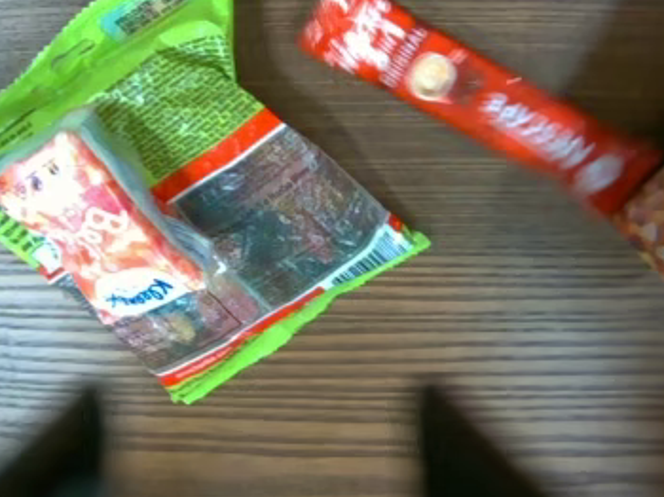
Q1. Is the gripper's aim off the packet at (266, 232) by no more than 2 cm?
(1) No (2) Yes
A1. 1

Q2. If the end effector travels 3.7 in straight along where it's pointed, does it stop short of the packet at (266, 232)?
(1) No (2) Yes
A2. 2

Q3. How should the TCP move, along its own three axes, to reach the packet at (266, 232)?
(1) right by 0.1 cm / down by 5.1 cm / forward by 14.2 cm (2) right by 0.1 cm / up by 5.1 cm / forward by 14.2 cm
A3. 1

